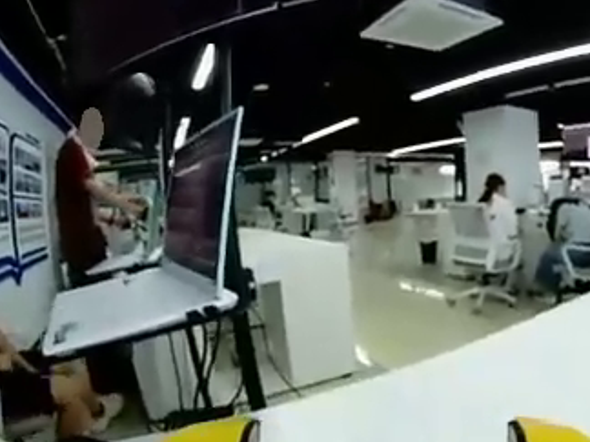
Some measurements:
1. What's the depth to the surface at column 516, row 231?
277.1 centimetres
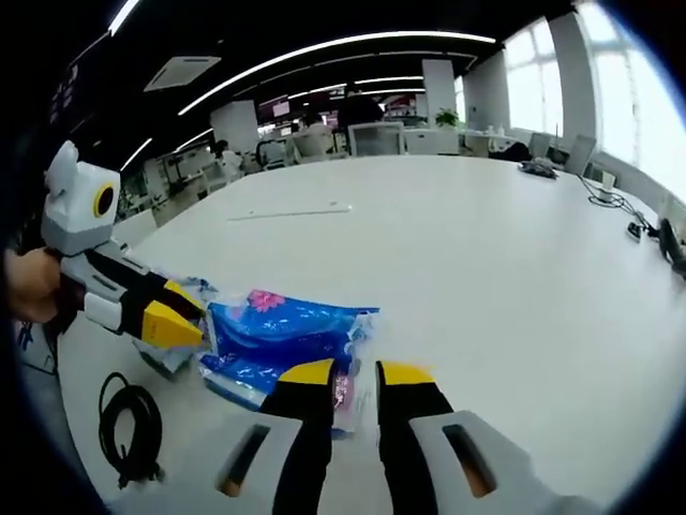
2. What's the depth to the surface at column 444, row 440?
4.7 centimetres
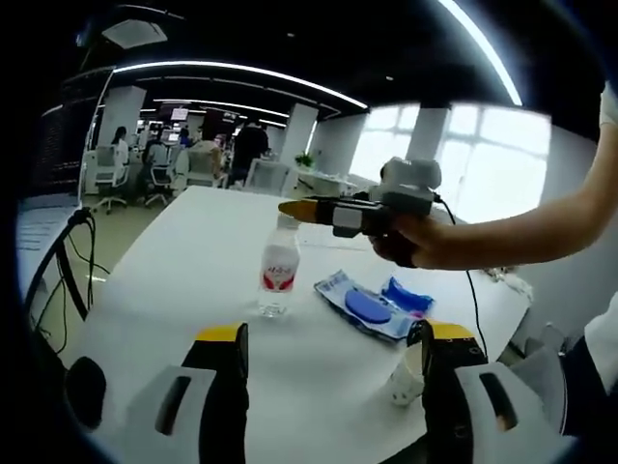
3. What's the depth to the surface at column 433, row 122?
264.7 centimetres
